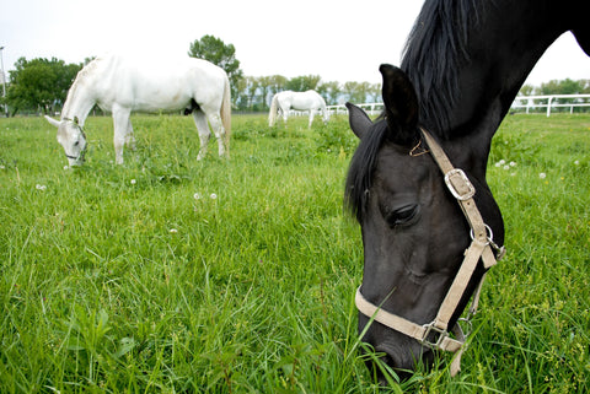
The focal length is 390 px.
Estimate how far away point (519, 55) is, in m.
1.200
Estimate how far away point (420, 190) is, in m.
1.057
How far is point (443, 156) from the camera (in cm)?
105.8
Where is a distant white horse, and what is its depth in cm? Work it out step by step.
Pixel: (146, 95)
Endpoints: (46, 117), (228, 92)
Span in pixels = √((228 − 46)² + (117 − 92)²) = 184 px
True span ≈ 215.0 cm
Depth = focal length × true span / span in pixels = 390 × 215.0 / 184 = 455.7 cm
